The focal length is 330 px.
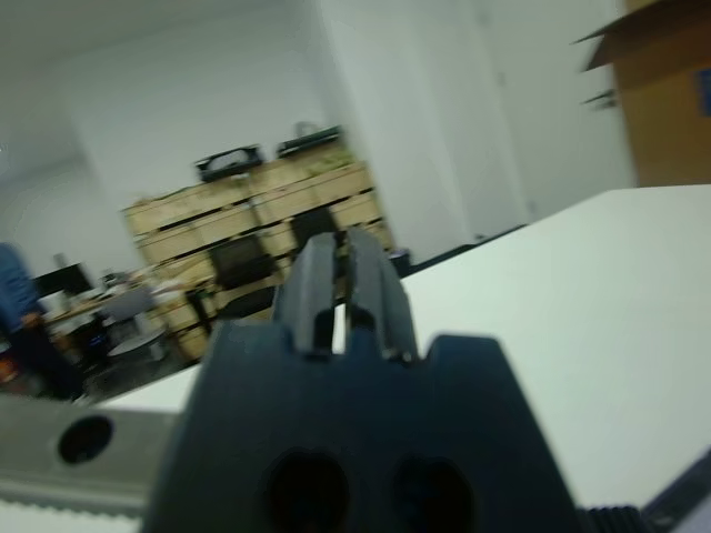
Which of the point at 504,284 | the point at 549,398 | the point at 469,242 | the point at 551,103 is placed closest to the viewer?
the point at 549,398

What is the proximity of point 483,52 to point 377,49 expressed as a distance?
0.874m

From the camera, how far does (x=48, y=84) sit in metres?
2.834

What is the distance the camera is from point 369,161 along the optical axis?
2.630 m

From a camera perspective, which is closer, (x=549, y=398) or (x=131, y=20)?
(x=549, y=398)

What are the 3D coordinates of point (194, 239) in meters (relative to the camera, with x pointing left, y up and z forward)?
(1.177, 0.241, 2.734)

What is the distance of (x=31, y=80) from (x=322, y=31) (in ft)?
8.589

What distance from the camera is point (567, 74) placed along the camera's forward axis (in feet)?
6.726

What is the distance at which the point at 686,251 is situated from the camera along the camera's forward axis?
40.2cm

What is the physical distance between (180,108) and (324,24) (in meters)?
1.416

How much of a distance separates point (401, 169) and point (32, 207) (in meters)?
3.356

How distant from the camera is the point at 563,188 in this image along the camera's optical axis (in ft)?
7.773

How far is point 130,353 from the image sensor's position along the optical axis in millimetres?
2134

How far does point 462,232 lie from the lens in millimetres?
2784

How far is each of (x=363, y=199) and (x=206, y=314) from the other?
60.20 inches

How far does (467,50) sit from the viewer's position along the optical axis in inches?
101.93

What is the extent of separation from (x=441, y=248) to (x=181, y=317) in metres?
2.127

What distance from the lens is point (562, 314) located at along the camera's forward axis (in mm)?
370

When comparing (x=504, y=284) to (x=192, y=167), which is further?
(x=192, y=167)

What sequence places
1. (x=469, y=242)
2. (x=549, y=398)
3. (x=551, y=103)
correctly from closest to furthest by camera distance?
(x=549, y=398) < (x=551, y=103) < (x=469, y=242)

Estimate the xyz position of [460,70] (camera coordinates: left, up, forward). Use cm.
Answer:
(-99.0, 157.6, 260.4)

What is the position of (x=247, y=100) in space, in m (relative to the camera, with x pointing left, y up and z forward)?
(0.804, 1.518, 2.963)
